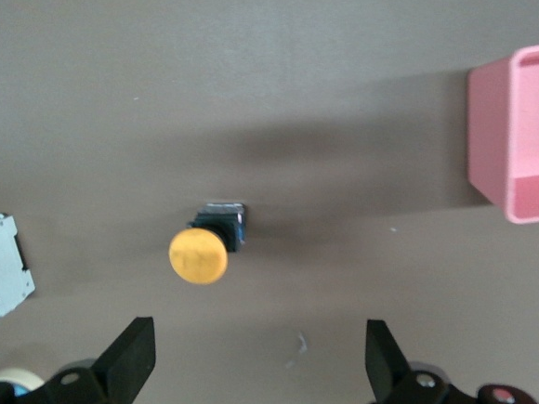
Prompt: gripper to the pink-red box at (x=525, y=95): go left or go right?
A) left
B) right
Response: B)

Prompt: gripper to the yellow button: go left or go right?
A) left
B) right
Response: A)

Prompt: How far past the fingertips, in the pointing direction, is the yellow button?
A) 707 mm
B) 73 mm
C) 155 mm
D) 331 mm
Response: B)

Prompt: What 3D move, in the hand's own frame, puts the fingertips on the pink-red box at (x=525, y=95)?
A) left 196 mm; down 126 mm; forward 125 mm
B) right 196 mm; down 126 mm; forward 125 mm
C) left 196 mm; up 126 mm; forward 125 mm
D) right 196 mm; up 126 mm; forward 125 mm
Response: D)

